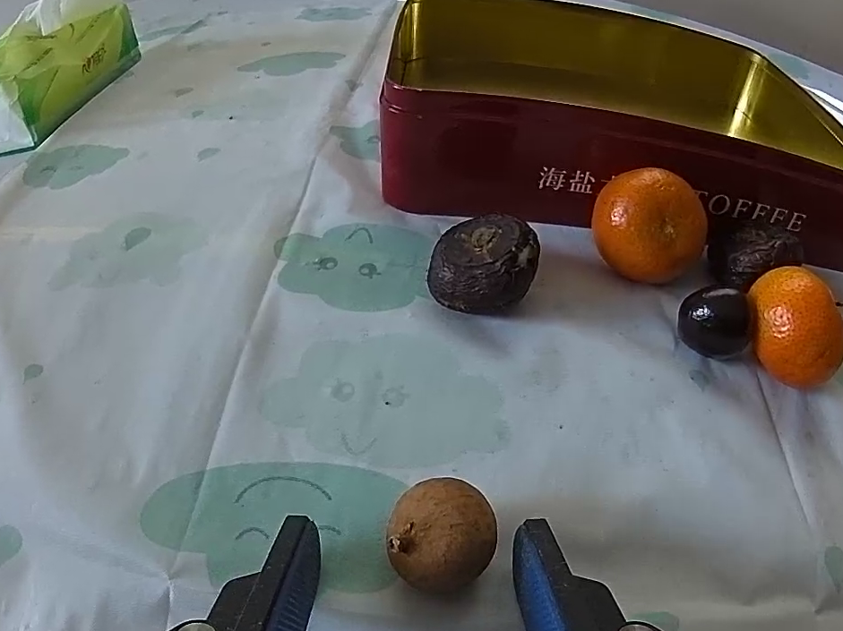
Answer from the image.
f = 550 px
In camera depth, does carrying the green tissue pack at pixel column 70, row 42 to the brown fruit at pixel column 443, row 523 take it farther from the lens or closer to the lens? Closer
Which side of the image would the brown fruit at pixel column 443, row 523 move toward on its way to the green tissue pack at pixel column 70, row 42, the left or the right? Left
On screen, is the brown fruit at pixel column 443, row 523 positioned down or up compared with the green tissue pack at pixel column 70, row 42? Down
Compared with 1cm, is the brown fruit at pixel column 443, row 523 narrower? No
